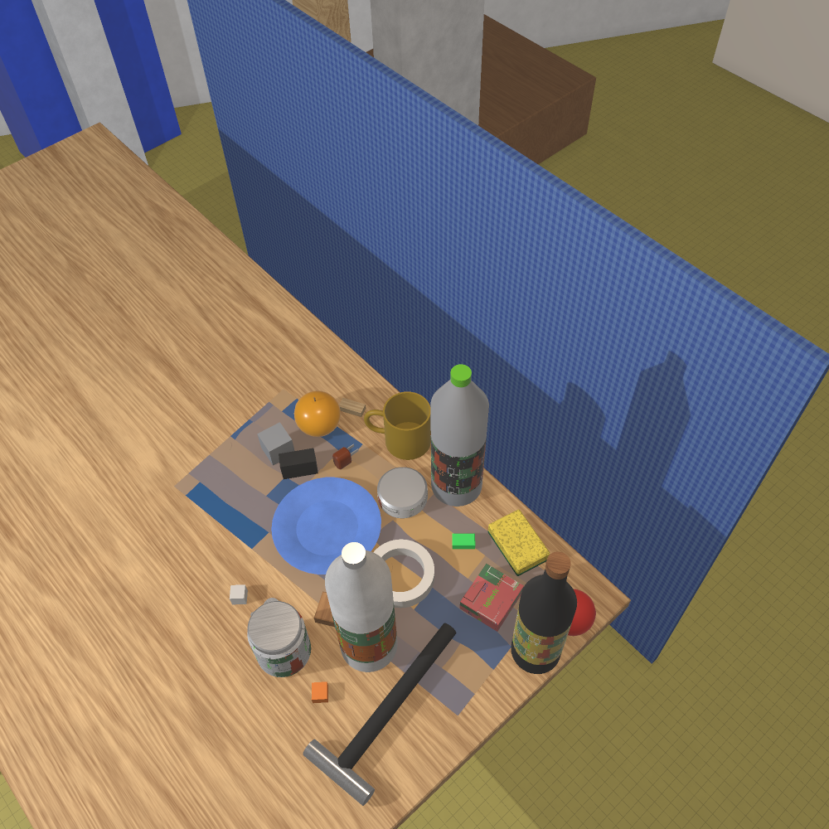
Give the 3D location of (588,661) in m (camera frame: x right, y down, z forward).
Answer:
(0.438, 0.623, 2.180)

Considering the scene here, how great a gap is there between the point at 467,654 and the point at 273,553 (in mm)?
358

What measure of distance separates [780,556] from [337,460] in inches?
56.64

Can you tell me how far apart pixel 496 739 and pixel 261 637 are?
104.5 centimetres

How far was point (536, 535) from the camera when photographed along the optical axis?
1.405 metres

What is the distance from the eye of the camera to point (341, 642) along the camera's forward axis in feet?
4.118

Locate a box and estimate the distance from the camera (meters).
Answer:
[492, 597], 1.344 meters

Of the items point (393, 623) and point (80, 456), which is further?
point (80, 456)

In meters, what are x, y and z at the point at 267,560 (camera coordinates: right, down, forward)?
(-0.241, 0.240, 1.417)

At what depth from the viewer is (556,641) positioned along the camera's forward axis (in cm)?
119.7

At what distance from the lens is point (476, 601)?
4.397ft

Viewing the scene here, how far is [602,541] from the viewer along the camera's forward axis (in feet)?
6.590

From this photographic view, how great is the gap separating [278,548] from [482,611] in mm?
346

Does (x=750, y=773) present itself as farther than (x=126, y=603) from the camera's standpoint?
Yes

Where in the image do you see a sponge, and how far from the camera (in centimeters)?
(518, 542), 139.9 centimeters

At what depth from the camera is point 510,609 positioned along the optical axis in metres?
1.346

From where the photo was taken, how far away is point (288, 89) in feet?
6.371

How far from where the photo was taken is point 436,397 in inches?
50.97

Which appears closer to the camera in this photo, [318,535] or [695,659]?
[318,535]
